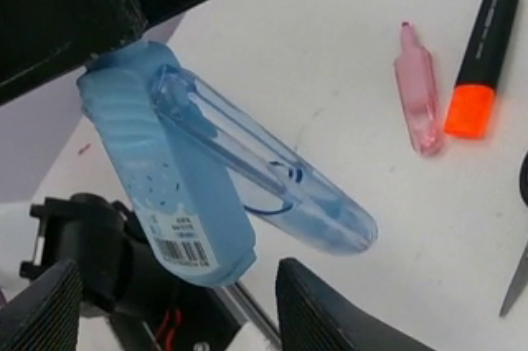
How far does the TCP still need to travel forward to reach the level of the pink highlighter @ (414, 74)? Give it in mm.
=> about 272 mm
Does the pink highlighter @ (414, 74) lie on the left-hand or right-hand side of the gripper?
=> right
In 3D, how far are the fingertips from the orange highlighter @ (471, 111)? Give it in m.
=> about 0.335 m
